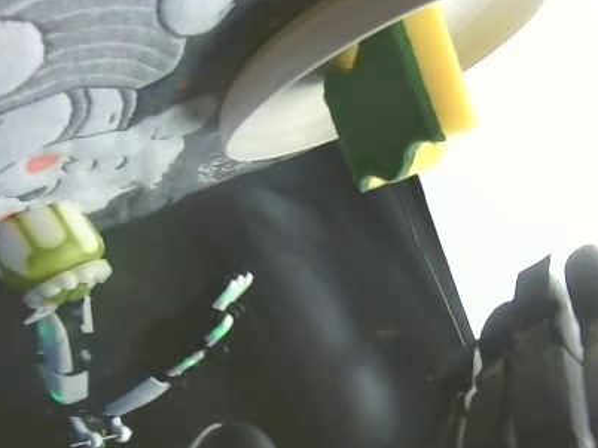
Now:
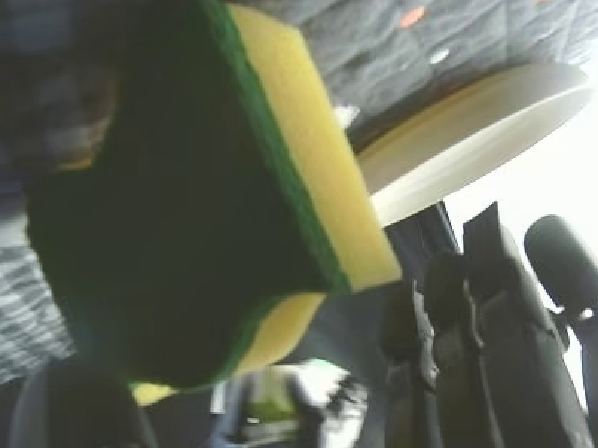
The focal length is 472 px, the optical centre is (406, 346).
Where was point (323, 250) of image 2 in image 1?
moved
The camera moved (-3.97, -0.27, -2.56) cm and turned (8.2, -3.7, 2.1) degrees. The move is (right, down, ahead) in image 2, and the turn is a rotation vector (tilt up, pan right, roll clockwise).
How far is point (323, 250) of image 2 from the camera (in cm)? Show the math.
In image 1: it moved, so can't triangulate
Estimated depth: about 9.1 cm
